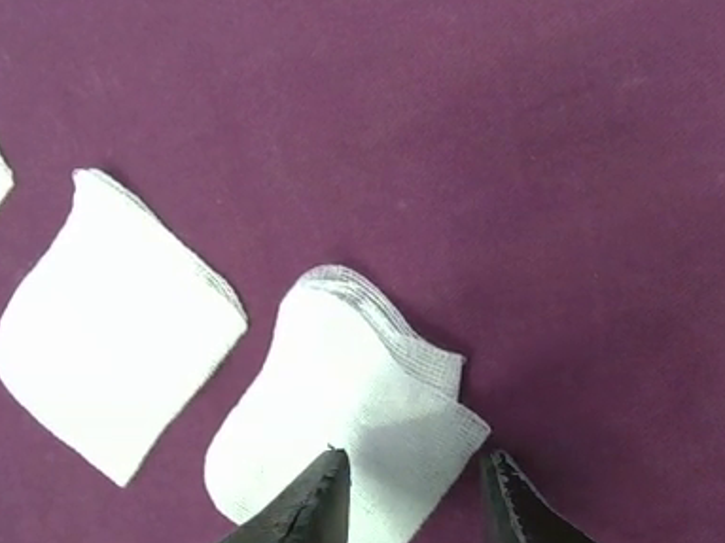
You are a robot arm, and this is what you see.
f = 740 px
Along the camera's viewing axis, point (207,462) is 17.6 centimetres out.
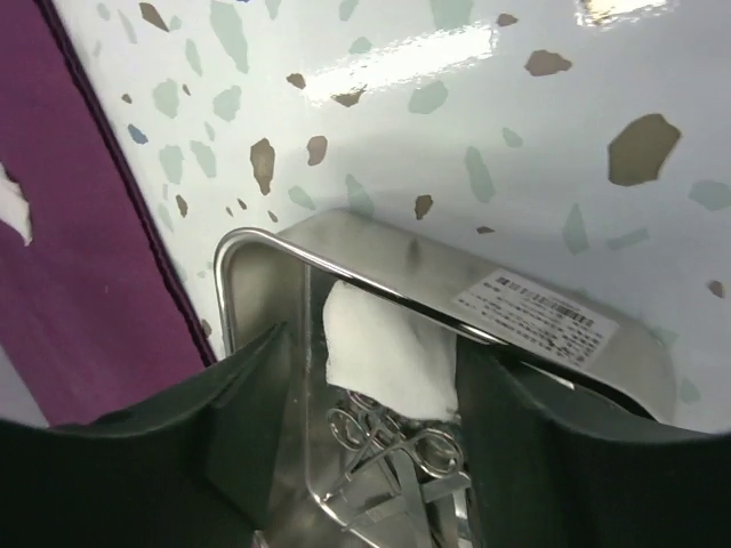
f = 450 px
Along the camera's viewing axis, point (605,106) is 11.2 centimetres out.
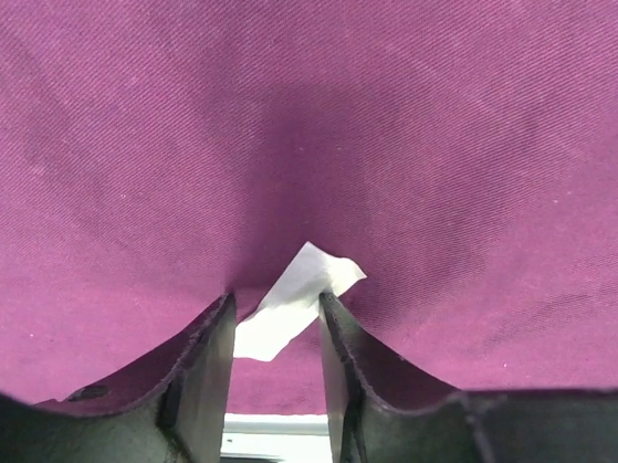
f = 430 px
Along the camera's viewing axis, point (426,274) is 13.1 centimetres out.
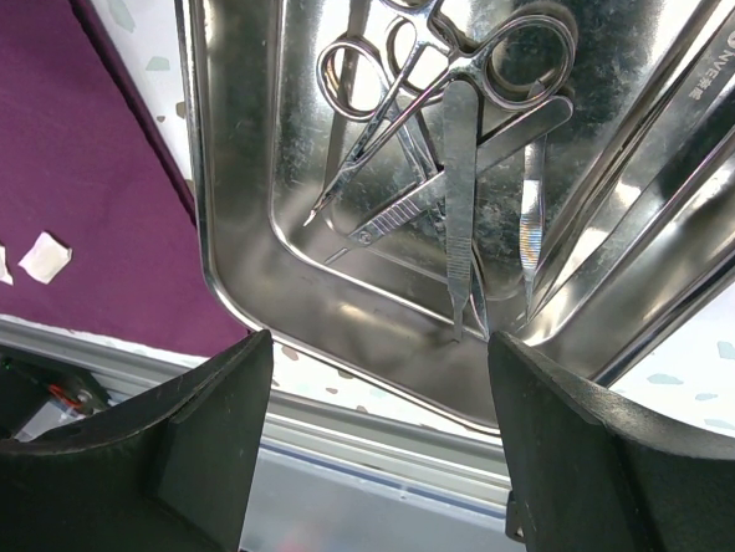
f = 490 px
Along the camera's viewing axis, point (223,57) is 15.0 centimetres out.
